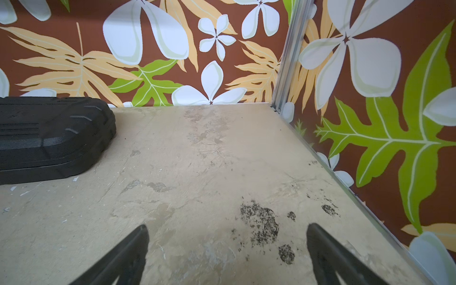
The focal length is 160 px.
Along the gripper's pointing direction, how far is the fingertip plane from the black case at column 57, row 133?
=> 5.2 inches
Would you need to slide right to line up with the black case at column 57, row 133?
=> No
